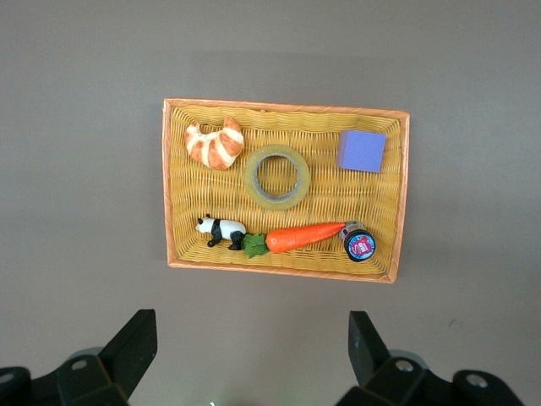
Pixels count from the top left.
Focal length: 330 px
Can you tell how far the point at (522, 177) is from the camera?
57.5 cm
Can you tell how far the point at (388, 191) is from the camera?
55.2 cm
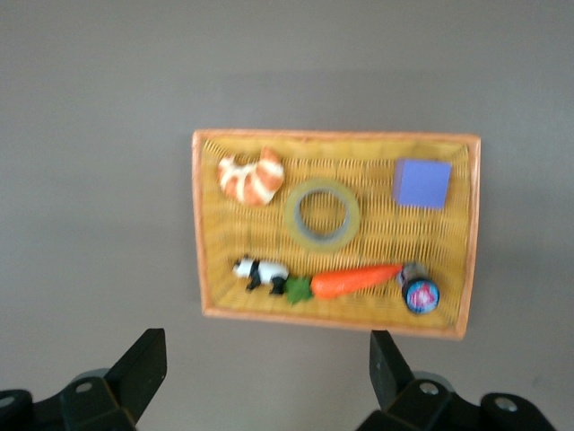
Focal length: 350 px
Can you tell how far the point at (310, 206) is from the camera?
55.5 cm
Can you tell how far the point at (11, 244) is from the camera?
64.7 cm
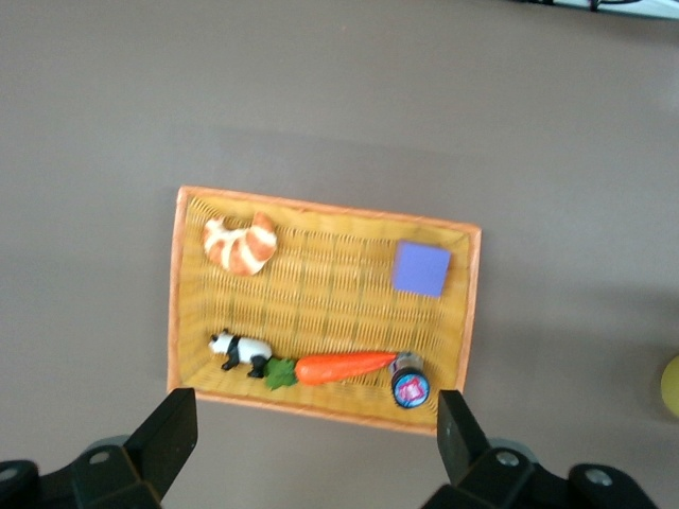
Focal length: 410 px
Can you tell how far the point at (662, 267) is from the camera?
57.1 cm
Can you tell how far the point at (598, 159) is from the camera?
56.2 cm
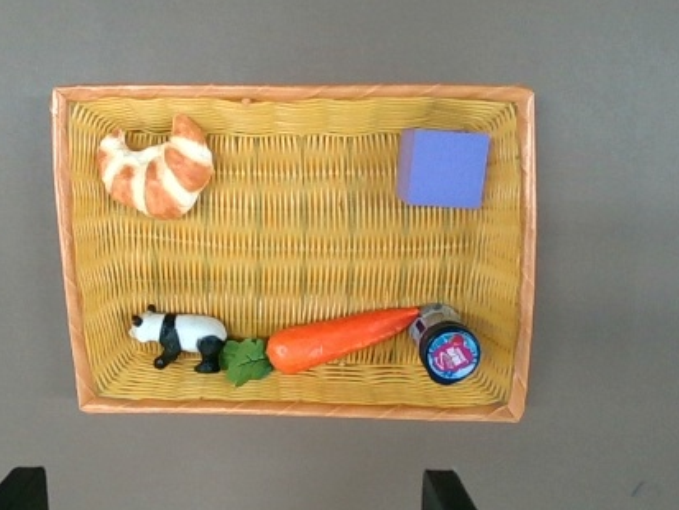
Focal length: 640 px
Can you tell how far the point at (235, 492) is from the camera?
63.1 cm
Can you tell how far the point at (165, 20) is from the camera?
55.8 cm
